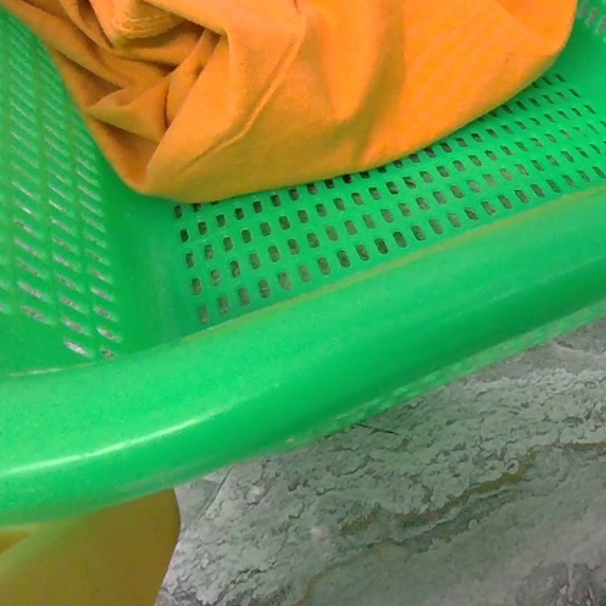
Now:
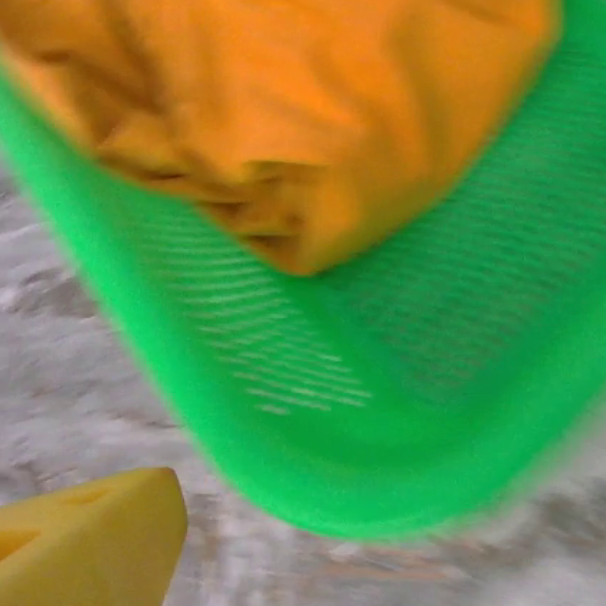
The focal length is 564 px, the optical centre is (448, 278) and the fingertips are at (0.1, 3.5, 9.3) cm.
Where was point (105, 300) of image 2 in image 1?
out of view
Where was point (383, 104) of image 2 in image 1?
[337, 22]
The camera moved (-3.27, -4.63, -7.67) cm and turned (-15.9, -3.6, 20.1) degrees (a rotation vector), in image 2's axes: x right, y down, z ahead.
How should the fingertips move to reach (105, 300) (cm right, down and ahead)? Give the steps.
Match in image 1: out of view, so can't triangulate
Estimated depth ≈ 17.9 cm
Right of the camera = (x - centre x) × depth / focal length = (105 - 448) × 17.9 / 564 = -10.9 cm
Down from the camera = (y - centre y) × depth / focal length = (300 - 278) × 17.9 / 564 = 0.7 cm
From the fingertips = (right, down, depth) - fingertips = (-10.9, 0.7, 17.9) - (0.1, 3.5, 9.3) = (-11.0, -2.8, 8.6) cm
Would the fingertips close on that exact spot? no
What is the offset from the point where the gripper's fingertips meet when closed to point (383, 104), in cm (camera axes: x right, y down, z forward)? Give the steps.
Match in image 1: (337, 22)
Lens distortion: small
Corrected for the turn = (337, 22) rotated by (15.9, 3.6, -20.1) degrees = (233, -128)
Disparity in y = -128 - 104 = -232 px
Pixels from centre = -128 - 278 = -406 px
Depth = (focal length × move down - pixels from centre × move ahead) / disparity = (564 × (-4.63) - (-406) × (-7.67)) / (-232) = (-2611.32 - 3114.02) / (-232) = -5725.34 / (-232) = 24.7 cm
Right of the camera = (x - centre x) × depth / focal length = (383 - 448) × 24.7 / 564 = -2.8 cm
Down from the camera = (y - centre y) × depth / focal length = (104 - 278) × 24.7 / 564 = -7.6 cm
From the fingertips = (right, down, depth) - fingertips = (-2.8, -7.6, 24.7) - (0.1, 3.5, 9.3) = (-2.9, -11.1, 15.4) cm
Would the fingertips close on that exact spot? no
